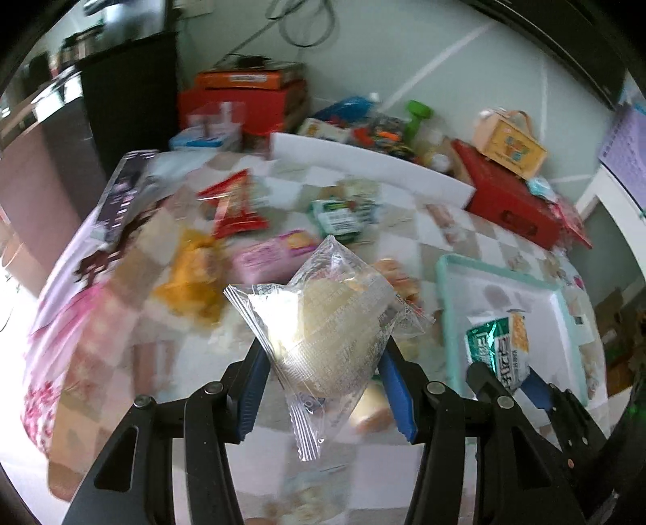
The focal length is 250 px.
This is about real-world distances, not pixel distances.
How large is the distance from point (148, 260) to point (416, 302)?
313 mm

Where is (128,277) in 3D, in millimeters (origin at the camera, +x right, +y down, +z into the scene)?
(-214, -1, 215)

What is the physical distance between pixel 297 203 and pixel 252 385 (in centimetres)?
29.9

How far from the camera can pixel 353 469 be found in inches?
6.74

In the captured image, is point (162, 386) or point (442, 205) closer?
point (162, 386)

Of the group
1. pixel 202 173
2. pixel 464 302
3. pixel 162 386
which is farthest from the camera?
pixel 202 173

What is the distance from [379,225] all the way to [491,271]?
0.184 m

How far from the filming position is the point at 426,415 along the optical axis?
66 millimetres

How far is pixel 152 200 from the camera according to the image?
317mm

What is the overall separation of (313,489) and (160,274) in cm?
27.4

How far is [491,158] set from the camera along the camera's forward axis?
50.9 cm

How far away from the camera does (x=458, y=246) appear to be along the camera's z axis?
0.350 m

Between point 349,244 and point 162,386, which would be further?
point 349,244

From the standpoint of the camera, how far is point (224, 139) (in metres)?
0.441

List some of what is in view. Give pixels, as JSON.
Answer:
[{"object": "clear-wrapped pastry", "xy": [323, 323]}]

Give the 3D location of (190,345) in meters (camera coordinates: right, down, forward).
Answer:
(-0.130, 0.066, 0.215)

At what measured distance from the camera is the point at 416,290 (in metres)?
0.260

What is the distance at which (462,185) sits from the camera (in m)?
0.408
